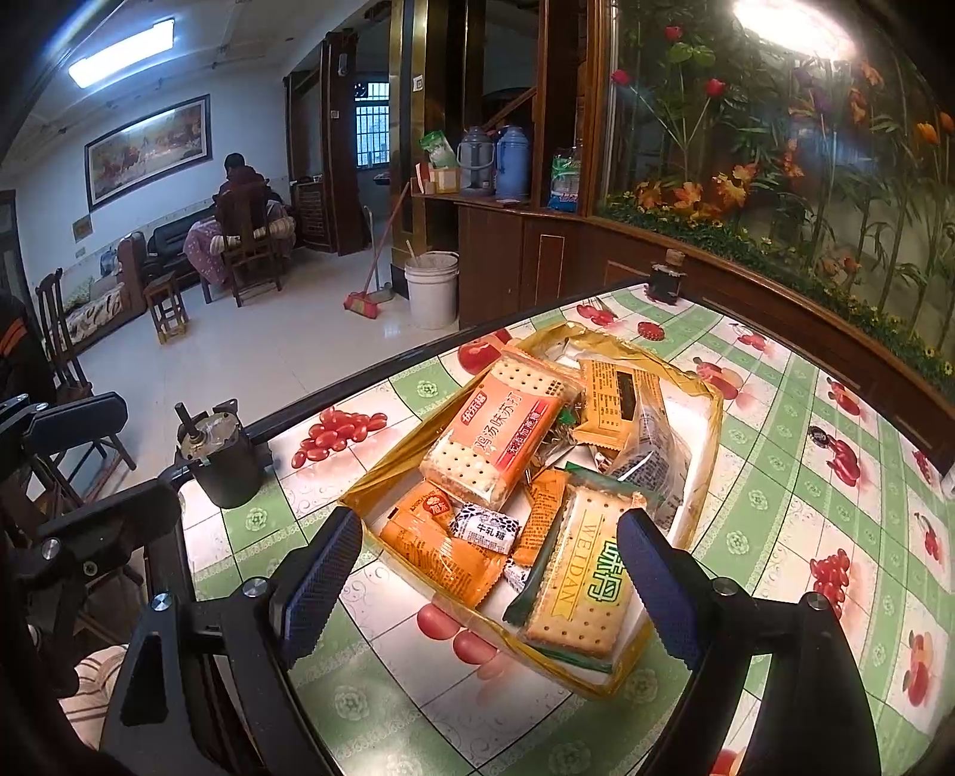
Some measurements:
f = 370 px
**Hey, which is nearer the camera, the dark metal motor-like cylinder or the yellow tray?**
dark metal motor-like cylinder

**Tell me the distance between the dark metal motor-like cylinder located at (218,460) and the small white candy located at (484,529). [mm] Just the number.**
188

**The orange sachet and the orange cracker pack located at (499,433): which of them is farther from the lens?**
orange cracker pack

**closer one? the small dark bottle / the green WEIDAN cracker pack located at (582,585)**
green WEIDAN cracker pack

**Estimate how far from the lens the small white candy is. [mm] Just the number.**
194

